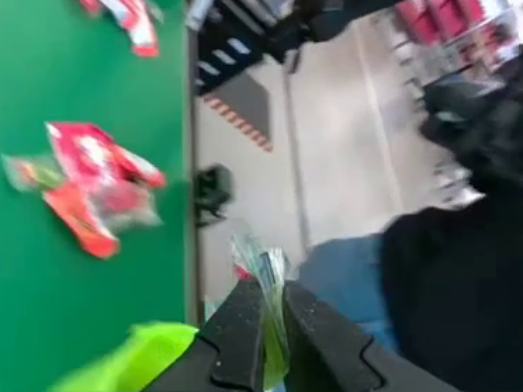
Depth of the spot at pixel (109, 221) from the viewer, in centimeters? Somewhere near 44.6 centimeters.
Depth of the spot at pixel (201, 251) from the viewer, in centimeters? Somewhere near 56.2 centimeters.
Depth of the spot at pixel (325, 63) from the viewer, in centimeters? Somewhere near 393.1 centimeters.
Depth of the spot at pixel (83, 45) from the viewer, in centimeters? Somewhere near 52.3 centimeters.
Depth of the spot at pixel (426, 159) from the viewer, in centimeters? Somewhere near 552.9 centimeters.
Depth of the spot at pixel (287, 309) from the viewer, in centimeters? Somewhere near 8.9 centimeters.
